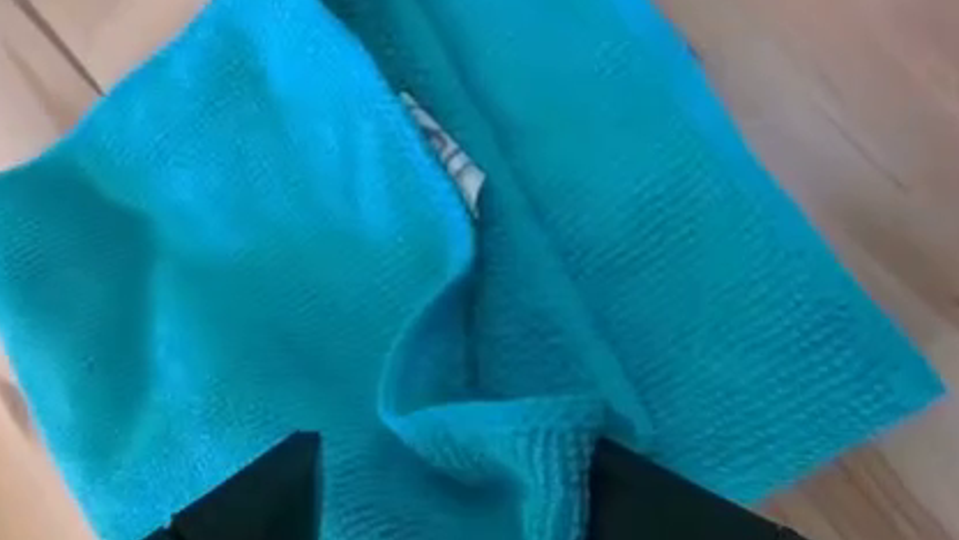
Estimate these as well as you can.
The side offset from the fingertips to the teal towel at pixel (559, 308) works out to 20 millimeters right.
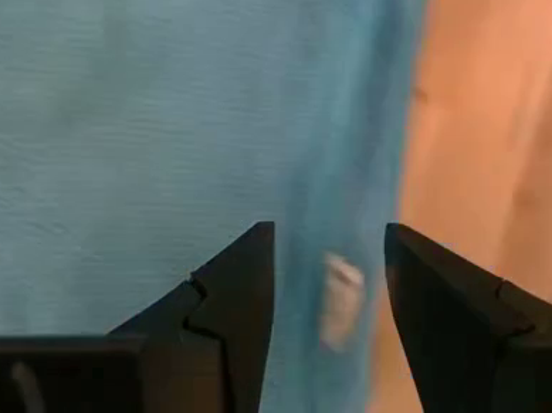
The side offset from the fingertips to the tag at pixel (341, 303) works out to 6 millimeters right.
